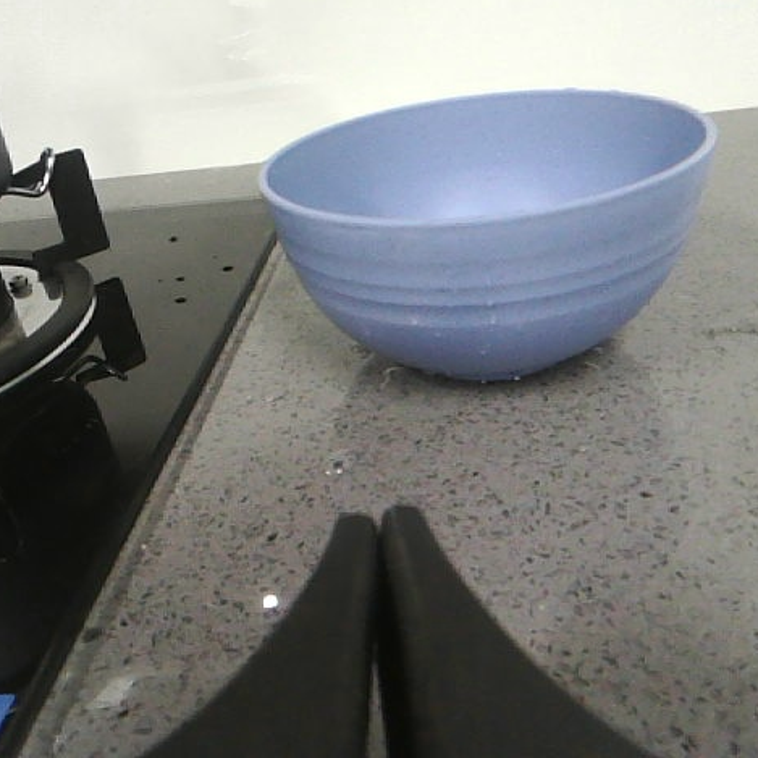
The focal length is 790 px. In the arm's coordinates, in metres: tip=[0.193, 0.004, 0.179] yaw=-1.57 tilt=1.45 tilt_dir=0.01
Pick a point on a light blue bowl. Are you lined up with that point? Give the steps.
Light blue bowl: at (492, 225)
Going straight down, the gripper lands: below the image
Offset right in the image ≈ 0.031 m
Offset up in the image ≈ 0.106 m
Image right, in the arm's axes = (cos(yaw), sin(yaw)) = (cos(-1.57), sin(-1.57)) = (0.001, -1.000)
Image up, in the arm's axes = (-sin(yaw), cos(yaw)) = (1.000, 0.001)
Move = offset right × image right + offset up × image up = 0.031 × (0.001, -1.000) + 0.106 × (1.000, 0.001) = (0.106, -0.031) m
New position = tip + move = (0.193, 0.004) + (0.106, -0.031) = (0.299, -0.027) m
Length of the move = √(0.106² + (-0.031)²) = 0.110 m
Lined up (within 0.02 m)? 0.110 ≥ 0.02, so no
